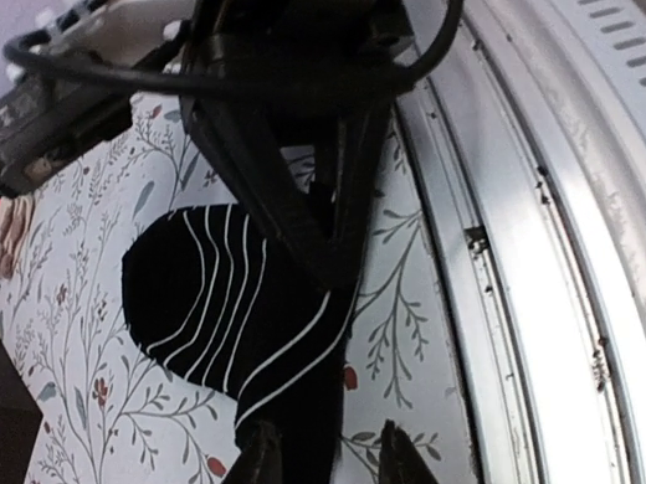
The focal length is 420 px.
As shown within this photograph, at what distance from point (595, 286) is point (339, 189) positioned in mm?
92

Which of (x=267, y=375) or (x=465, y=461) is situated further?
(x=267, y=375)

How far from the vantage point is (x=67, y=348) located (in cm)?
22.9

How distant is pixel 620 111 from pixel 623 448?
0.119 m

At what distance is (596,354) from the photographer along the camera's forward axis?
110 mm

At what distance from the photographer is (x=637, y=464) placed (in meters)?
0.091

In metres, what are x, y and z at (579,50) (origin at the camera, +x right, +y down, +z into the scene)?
(0.109, -0.081, 0.145)

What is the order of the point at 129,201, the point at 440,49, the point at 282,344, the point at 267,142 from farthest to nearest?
the point at 129,201
the point at 282,344
the point at 267,142
the point at 440,49

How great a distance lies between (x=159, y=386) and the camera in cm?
18.3

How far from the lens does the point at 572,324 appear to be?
0.117m

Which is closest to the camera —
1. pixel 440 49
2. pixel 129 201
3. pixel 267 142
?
pixel 440 49

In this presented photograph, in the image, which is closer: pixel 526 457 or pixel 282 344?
pixel 526 457

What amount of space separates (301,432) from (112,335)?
0.135 m

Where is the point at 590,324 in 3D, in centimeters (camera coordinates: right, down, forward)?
(8.5, 2.7, 11.4)

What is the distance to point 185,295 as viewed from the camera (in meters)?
0.191

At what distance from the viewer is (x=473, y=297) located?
13.6 cm

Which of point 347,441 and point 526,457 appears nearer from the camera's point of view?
point 526,457

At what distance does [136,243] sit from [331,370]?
14.0cm

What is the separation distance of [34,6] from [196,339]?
2.179 feet

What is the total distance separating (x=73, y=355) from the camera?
0.223 meters

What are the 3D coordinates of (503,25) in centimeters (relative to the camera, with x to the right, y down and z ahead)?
(8.4, -10.0, 16.7)

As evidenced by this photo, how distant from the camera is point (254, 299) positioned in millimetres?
167
